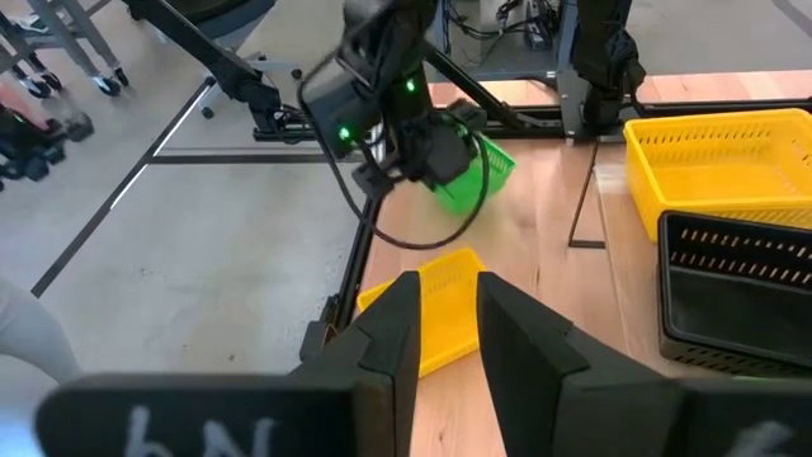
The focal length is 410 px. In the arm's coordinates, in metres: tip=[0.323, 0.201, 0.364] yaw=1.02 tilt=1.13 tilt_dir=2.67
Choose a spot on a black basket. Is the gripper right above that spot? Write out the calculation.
Black basket: at (733, 274)
Spot straight below the gripper: below the image
Offset right in the image ~ 0.229 m
Offset up in the image ~ 0.144 m
Image right, in the arm's axes = (cos(yaw), sin(yaw)) = (cos(1.02), sin(1.02)) = (0.523, 0.852)
Image up, in the arm's axes = (-sin(yaw), cos(yaw)) = (-0.852, 0.523)
Move = offset right * image right + offset up * image up = 0.229 * (0.523, 0.852) + 0.144 * (-0.852, 0.523) = (-0.003, 0.270) m
Target = tip + move = (0.323, 0.201) + (-0.003, 0.270) = (0.320, 0.471) m
Distance to move = sqrt((-0.003)**2 + 0.270**2) = 0.270 m
Lined up (within 0.02 m)? 0.270 >= 0.02, so no
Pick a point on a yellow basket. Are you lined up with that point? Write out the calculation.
Yellow basket: at (454, 305)
Spot straight below the gripper: below the image
Offset right in the image ~ -0.007 m
Offset up in the image ~ 0.231 m
Image right, in the arm's axes = (cos(yaw), sin(yaw)) = (cos(1.02), sin(1.02)) = (0.523, 0.852)
Image up, in the arm's axes = (-sin(yaw), cos(yaw)) = (-0.852, 0.523)
Move = offset right * image right + offset up * image up = -0.007 * (0.523, 0.852) + 0.231 * (-0.852, 0.523) = (-0.200, 0.115) m
Target = tip + move = (0.323, 0.201) + (-0.200, 0.115) = (0.123, 0.316) m
Distance to move = sqrt((-0.200)**2 + 0.115**2) = 0.231 m
Lined up (within 0.02 m)? 0.231 >= 0.02, so no
